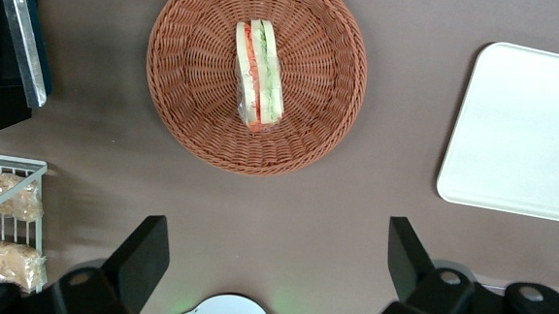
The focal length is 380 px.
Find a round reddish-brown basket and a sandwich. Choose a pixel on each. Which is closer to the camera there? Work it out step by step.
Round reddish-brown basket: at (191, 108), depth ≈ 55.3 cm
Sandwich: at (257, 73), depth ≈ 46.5 cm
Compare the depths: 46.5 < 55.3
Answer: sandwich
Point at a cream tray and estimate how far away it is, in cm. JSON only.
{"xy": [539, 136], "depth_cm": 59.0}
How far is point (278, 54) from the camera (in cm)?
53.4
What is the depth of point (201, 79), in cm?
55.0
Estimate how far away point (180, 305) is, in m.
0.664
